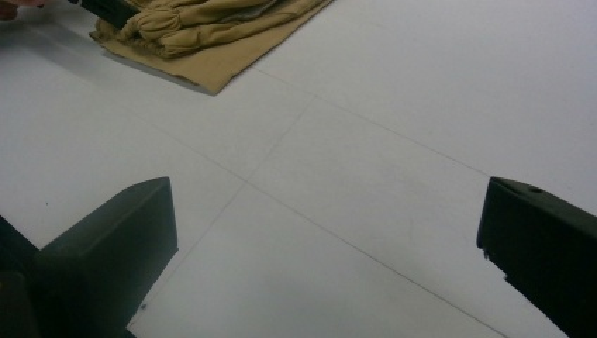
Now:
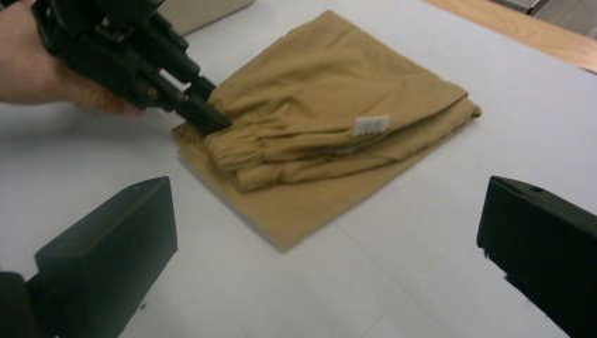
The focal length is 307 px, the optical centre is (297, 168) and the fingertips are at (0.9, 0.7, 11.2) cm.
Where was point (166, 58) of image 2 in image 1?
out of view
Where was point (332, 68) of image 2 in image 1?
out of view
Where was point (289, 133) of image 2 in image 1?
[198, 1]
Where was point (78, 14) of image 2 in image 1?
out of view
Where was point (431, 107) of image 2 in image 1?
out of view
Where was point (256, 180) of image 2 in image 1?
[179, 43]
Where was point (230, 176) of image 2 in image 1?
[155, 50]
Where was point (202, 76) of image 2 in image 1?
out of view
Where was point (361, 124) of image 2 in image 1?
out of view
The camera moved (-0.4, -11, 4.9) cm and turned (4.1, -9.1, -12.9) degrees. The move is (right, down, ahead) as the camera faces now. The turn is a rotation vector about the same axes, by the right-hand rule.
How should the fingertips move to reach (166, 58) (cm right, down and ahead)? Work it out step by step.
Same point in image 1: out of view, so can't triangulate
Depth by eye ~ 23.9 cm
Right of the camera = (x - centre x) * depth / focal length = (166 - 297) * 23.9 / 307 = -10.2 cm
Down from the camera = (y - centre y) * depth / focal length = (58 - 168) * 23.9 / 307 = -8.6 cm
From the fingertips = (right, down, depth) - fingertips = (-10.2, -8.6, 23.9) - (0.9, 0.7, 11.2) = (-11.1, -9.3, 12.7) cm
Is that point where the fingertips would close? no
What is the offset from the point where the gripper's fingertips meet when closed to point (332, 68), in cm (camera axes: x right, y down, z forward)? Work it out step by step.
Same point in image 1: out of view, so can't triangulate
Depth by eye ~ 28.8 cm
Right of the camera = (x - centre x) * depth / focal length = (332 - 297) * 28.8 / 307 = 3.3 cm
Down from the camera = (y - centre y) * depth / focal length = (68 - 168) * 28.8 / 307 = -9.4 cm
From the fingertips = (right, down, depth) - fingertips = (3.3, -9.4, 28.8) - (0.9, 0.7, 11.2) = (2.4, -10.1, 17.6) cm
Is that point where the fingertips would close? no
